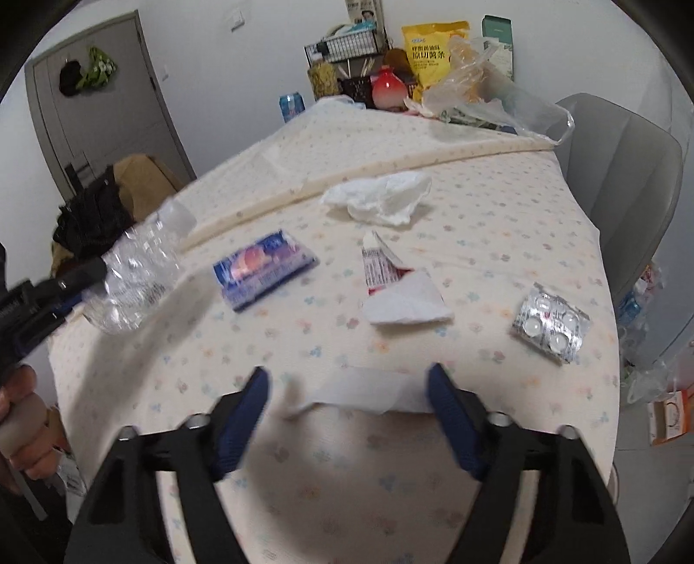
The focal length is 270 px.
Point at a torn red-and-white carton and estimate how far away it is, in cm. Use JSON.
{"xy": [401, 286], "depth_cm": 13.7}
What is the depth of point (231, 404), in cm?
8.0
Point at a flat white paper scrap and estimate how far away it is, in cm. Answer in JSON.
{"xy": [369, 388], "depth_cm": 13.4}
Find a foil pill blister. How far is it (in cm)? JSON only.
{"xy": [550, 321], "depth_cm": 11.0}
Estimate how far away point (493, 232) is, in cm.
19.7
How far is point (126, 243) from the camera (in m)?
0.148
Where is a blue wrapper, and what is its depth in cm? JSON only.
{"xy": [262, 269], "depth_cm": 18.4}
